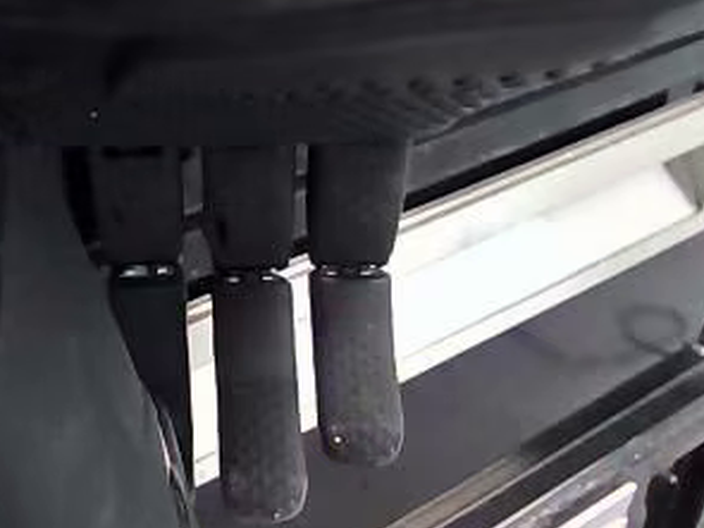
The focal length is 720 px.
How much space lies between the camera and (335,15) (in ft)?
0.191

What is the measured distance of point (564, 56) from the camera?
2.75 inches

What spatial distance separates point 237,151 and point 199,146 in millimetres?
36

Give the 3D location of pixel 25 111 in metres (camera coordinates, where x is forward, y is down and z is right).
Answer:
(0.063, -0.014, -0.031)

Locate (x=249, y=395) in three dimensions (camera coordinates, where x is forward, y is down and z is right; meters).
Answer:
(0.149, 0.027, -0.021)

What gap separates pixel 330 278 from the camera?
0.513ft

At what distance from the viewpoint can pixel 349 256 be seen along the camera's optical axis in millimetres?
155

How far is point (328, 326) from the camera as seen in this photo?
0.156 m

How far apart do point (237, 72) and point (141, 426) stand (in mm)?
46

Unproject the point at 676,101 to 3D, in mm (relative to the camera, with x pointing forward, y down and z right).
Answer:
(312, -65, 126)

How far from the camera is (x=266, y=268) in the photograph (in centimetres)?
15.3

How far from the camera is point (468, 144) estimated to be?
0.253 metres

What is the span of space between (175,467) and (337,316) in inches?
1.95

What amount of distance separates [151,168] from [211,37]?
2.62 inches

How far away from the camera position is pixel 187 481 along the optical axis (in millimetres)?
127

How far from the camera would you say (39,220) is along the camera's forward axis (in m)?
0.065
